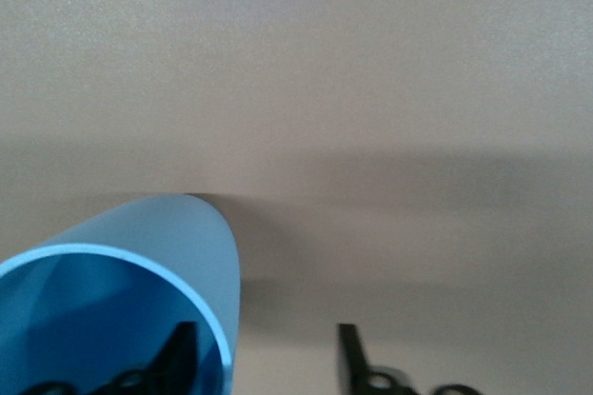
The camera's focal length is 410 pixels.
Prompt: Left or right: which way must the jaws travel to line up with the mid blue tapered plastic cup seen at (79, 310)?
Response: left

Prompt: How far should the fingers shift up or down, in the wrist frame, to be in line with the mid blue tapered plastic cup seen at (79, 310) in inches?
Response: up 0.4

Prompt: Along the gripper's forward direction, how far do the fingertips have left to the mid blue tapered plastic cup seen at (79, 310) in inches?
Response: 0.4

